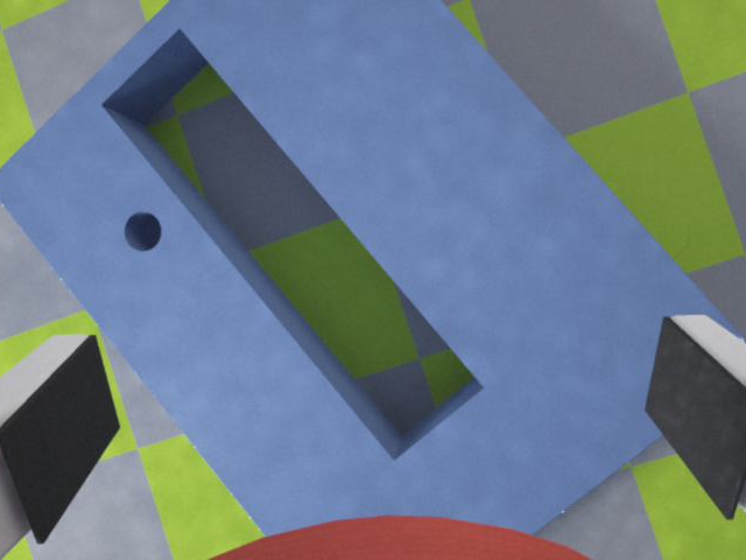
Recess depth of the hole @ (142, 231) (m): 0.013
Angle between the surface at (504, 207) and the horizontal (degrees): 0
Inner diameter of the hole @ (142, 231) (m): 0.014
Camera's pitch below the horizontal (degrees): 82
